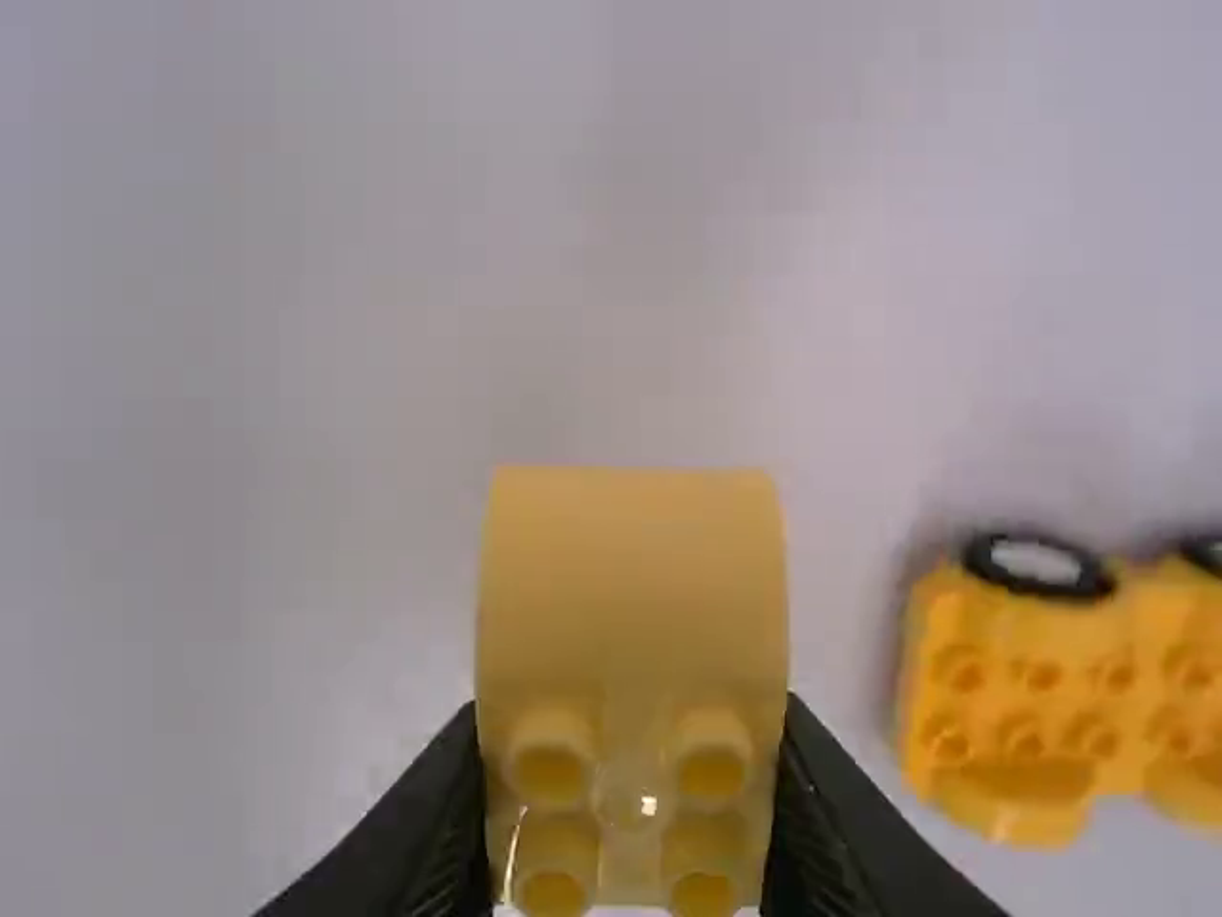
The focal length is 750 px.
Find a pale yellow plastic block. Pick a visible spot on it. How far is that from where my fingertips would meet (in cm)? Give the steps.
Where the fingertips would meet: pixel (631, 736), depth ≈ 9.5 cm
Pale yellow plastic block: pixel (634, 635), depth ≈ 7.3 cm
Forward = object depth - fingertip depth = 7.3 - 9.5 = -2.2 cm
Right of the fingertips ≈ 0.0 cm
Down from the fingertips ≈ -1.8 cm
Total distance = √(forward² + right² + down²) = √((-2.2)² + 0.0² + (-1.8)²) = 2.8 cm
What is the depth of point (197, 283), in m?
0.14
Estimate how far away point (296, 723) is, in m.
0.18
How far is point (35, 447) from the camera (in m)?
0.15
